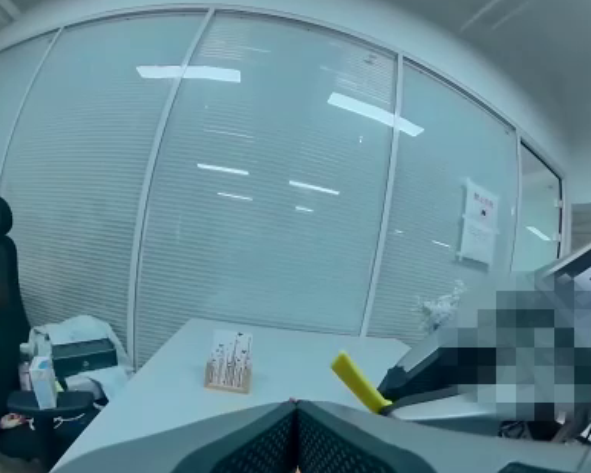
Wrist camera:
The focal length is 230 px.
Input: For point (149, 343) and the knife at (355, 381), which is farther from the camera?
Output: point (149, 343)
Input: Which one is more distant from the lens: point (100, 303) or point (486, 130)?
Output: point (486, 130)
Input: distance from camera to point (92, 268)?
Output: ~885 millimeters
